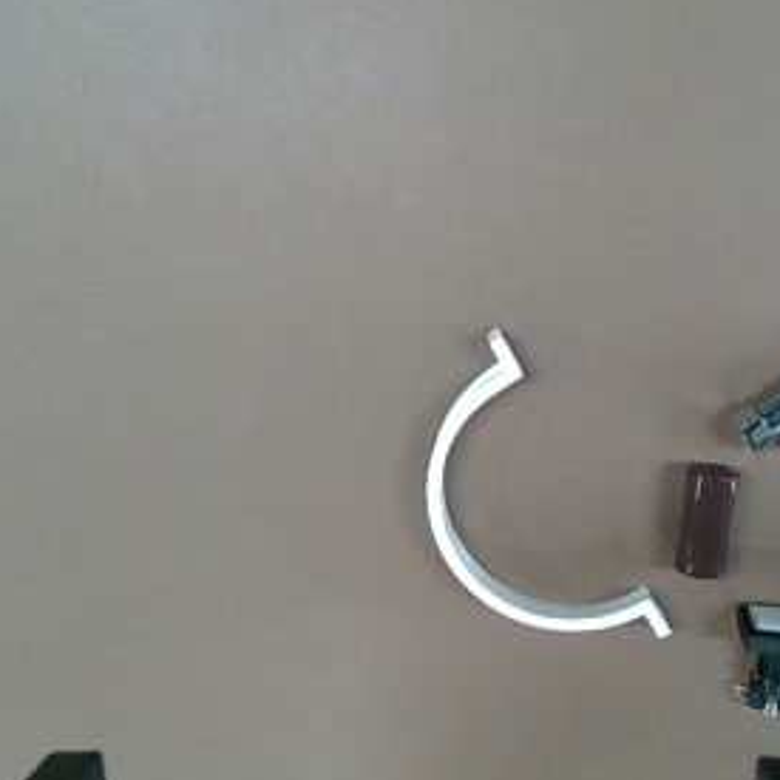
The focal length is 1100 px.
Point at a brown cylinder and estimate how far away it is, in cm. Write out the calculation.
Position in the image: (707, 503)
Edge pixels: (698, 577), (714, 462)
Size in pixels = sqrt((714 - 698)**2 + (577 - 462)**2) = 116 px
Real size ~ 6.6 cm
Depth = focal length * real size / size in pixels = 1100 * 6.6 / 116 = 62.6 cm
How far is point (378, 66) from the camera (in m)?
0.59
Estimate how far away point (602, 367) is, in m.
0.62
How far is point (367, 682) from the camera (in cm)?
66.3
